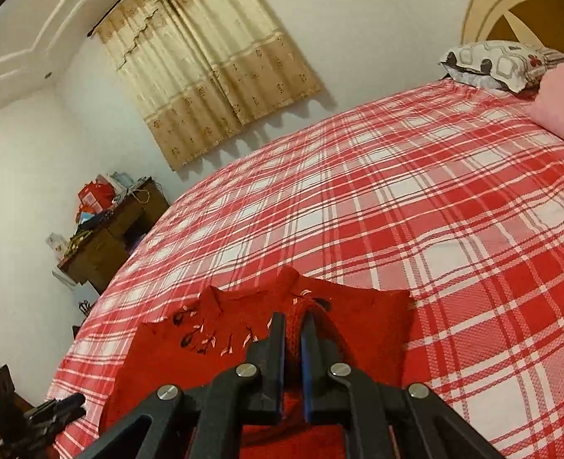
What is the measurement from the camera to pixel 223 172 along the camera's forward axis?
113.1cm

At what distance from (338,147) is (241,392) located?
26.24 inches

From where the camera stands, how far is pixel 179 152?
2.061 m

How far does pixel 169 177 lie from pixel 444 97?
2.290 meters

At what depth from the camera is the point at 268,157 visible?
95.3 centimetres

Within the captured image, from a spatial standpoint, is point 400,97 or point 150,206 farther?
point 150,206

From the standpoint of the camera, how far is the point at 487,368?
0.386 feet

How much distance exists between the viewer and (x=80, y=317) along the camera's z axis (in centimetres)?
155.5

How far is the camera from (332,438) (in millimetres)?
130

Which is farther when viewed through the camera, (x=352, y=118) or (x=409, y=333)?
(x=352, y=118)

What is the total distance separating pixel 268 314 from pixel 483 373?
0.740 ft

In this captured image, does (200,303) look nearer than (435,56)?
Yes

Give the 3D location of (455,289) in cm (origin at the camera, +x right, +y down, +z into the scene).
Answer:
(15.7, 5.1, 18.7)

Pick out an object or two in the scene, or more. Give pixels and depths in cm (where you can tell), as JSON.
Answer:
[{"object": "dark wooden cabinet", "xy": [116, 238], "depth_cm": 171.6}, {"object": "patterned pillow", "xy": [497, 62]}]

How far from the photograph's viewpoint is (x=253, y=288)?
33.4 centimetres

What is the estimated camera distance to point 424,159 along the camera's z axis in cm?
38.5

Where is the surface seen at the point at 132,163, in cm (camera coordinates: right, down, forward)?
(-151.7, -70.1, 220.3)

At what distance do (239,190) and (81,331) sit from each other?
697 mm
